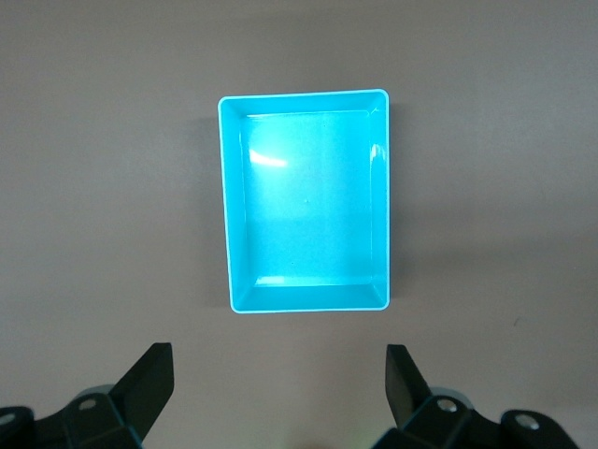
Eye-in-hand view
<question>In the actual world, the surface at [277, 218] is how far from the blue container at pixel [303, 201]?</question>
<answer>Straight line: 2.1 in.</answer>
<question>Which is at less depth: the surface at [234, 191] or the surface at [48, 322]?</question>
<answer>The closer one is the surface at [234, 191].</answer>
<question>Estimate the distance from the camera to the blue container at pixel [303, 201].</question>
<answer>The blue container at pixel [303, 201] sits about 24.7 in away.</answer>
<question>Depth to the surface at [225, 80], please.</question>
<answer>The surface at [225, 80] sits about 23.7 in away.</answer>
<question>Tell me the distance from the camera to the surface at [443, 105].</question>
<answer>The depth is 23.6 in.</answer>
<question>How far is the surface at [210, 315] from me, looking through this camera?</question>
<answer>26.1 in from the camera.</answer>
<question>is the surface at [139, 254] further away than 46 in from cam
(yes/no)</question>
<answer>no</answer>
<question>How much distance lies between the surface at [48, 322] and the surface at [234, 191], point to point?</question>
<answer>Close to 17.7 in.</answer>
